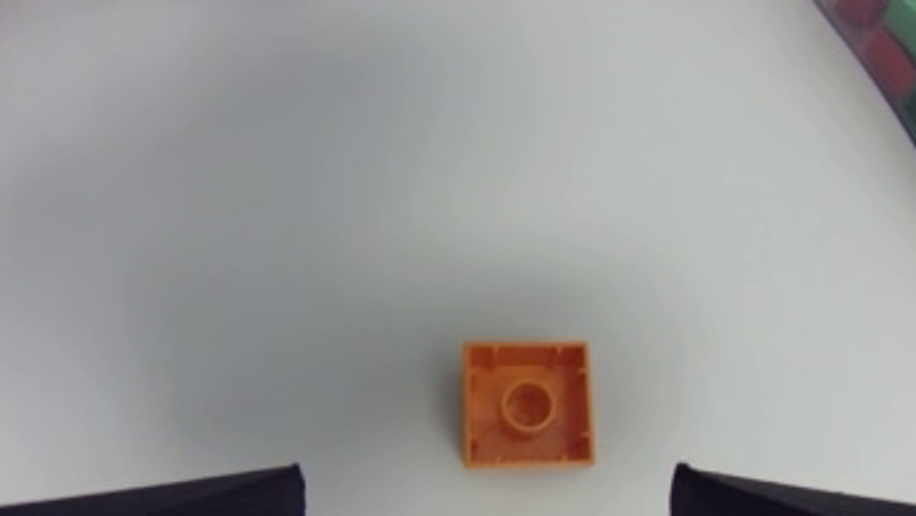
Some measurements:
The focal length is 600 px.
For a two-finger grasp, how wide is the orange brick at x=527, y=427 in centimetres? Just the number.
3.2
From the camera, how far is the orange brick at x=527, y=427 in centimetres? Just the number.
14.4
